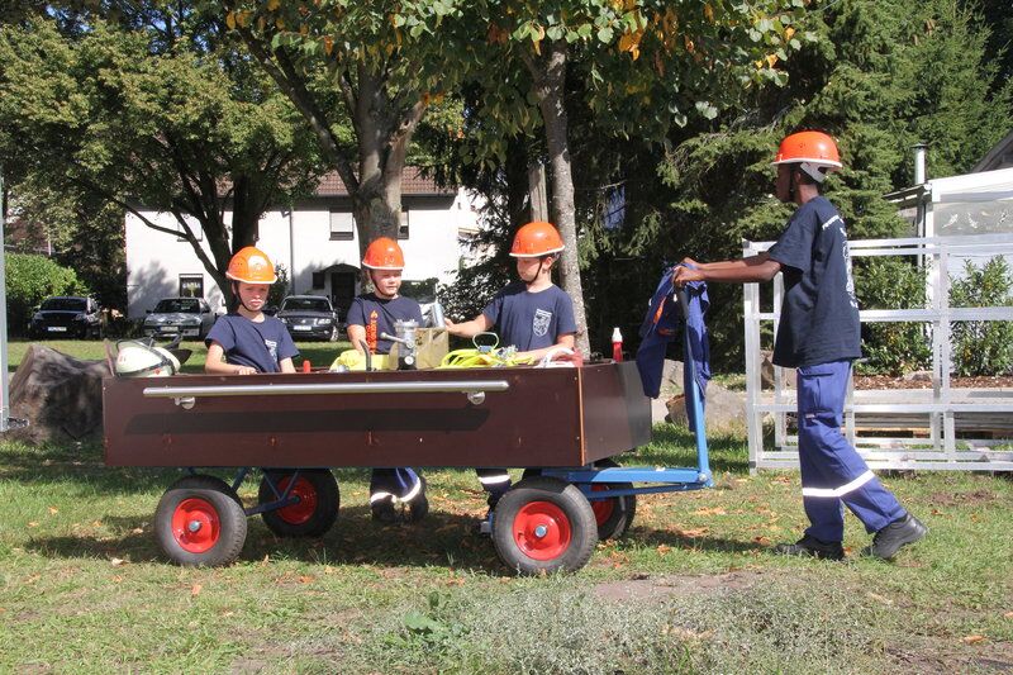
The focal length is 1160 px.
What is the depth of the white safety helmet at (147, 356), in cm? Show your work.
Endpoints: (113, 362), (180, 362)
Physical size ≈ 37.1 cm
Apparent size = 180 - 113 = 67 px
Depth = focal length * physical size / apparent size = 1160 * 37.1 / 67 = 642.3 cm
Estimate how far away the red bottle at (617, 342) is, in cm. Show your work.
Endpoints: (617, 327), (617, 362)
Physical size ≈ 19.3 cm
Apparent size = 362 - 327 = 35 px
Depth = focal length * physical size / apparent size = 1160 * 19.3 / 35 = 639.7 cm
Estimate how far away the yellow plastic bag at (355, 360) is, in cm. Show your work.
Endpoints: (333, 360), (389, 359)
Physical size ≈ 31.9 cm
Apparent size = sqrt((389 - 333)^2 + (360 - 359)^2) = 56 px
Depth = focal length * physical size / apparent size = 1160 * 31.9 / 56 = 660.8 cm
